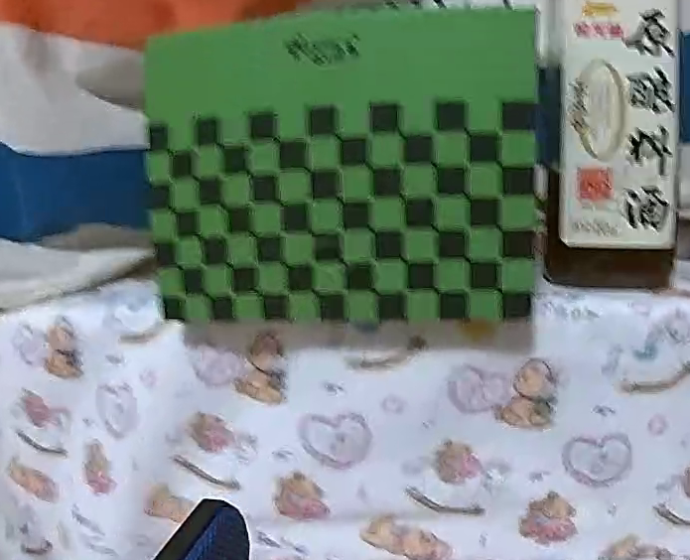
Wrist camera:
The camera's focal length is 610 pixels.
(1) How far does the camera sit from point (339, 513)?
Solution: Approximately 31.0 cm
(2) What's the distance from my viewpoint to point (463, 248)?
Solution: Approximately 24.7 cm
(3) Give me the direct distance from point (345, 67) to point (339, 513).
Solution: Approximately 22.2 cm
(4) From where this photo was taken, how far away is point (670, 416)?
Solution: Approximately 26.3 cm
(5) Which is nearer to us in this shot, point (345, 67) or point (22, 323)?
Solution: Point (345, 67)
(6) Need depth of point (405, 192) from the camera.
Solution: Approximately 24.7 cm
